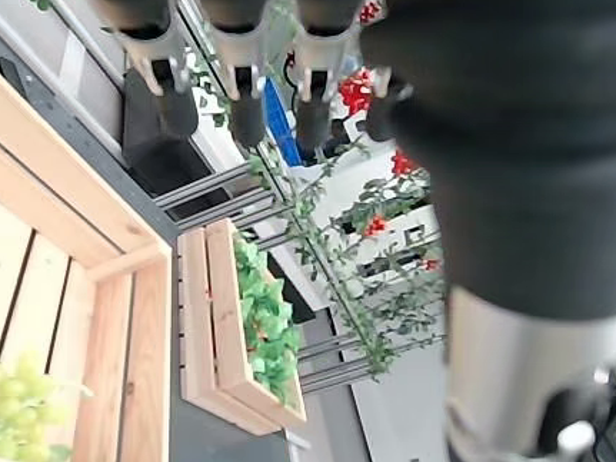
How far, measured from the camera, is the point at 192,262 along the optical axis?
2.816 feet

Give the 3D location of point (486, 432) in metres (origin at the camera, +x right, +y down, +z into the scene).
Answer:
(0.032, 0.036, 0.076)

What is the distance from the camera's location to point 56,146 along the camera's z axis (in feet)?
1.591

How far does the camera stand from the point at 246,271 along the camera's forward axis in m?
0.896

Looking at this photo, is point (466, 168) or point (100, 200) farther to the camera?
point (100, 200)

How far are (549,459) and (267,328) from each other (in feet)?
2.580

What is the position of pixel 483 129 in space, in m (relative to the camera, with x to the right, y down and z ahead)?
(0.021, -0.012, 0.056)

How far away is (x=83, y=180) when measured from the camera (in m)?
0.513

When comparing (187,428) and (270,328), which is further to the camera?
(270,328)

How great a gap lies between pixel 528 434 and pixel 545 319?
0.025 m

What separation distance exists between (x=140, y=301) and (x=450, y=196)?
0.538 m

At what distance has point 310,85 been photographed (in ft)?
0.519

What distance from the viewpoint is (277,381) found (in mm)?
820

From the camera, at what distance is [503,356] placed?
0.222 feet

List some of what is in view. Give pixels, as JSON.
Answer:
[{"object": "crate", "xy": [127, 388]}]

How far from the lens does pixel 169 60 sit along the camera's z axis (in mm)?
144

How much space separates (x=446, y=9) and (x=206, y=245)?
84.8 centimetres

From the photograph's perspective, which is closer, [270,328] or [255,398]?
[255,398]
